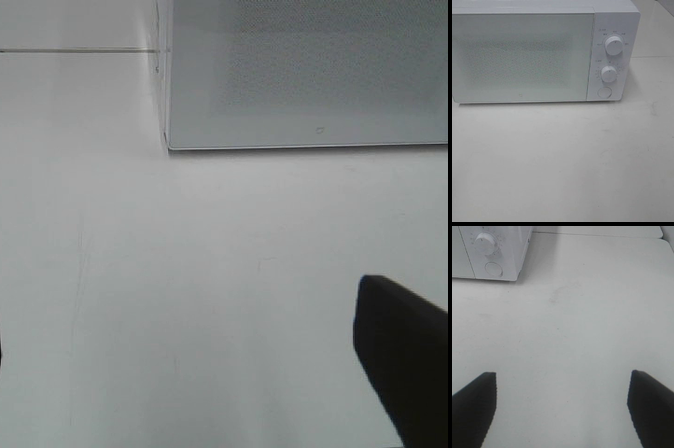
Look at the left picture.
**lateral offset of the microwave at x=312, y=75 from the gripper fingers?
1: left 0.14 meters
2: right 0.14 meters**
2

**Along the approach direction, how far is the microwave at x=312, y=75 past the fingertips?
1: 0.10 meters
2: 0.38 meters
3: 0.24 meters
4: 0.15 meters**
2

